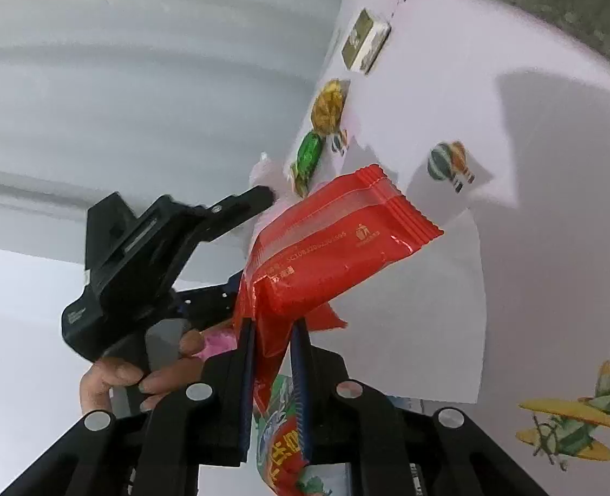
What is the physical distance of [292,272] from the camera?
111 mm

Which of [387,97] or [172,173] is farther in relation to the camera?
[172,173]

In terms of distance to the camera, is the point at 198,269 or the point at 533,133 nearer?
the point at 533,133

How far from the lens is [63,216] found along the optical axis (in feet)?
3.883

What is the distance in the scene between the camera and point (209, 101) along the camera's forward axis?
0.992 m

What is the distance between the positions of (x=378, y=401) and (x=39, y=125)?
54.43 inches

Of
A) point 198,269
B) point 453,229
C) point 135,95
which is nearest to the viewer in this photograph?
point 453,229

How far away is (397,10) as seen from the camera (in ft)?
0.999

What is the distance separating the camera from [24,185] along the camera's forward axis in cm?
105.4

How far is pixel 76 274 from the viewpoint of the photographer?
1.124 metres

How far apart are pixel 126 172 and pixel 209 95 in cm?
45.6

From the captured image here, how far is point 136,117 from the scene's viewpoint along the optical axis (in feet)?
3.209

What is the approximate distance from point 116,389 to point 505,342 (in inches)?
9.76

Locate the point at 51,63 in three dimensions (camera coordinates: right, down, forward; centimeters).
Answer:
(-83.0, -62.6, 73.8)

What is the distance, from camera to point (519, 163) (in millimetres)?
168

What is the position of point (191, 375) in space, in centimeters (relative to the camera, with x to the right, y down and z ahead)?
(-7.6, 8.8, 20.6)

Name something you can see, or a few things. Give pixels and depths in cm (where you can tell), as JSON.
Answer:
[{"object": "red snack wrapper", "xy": [328, 245], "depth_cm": 11.1}, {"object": "table", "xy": [572, 240]}]

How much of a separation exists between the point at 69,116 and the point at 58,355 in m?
1.117
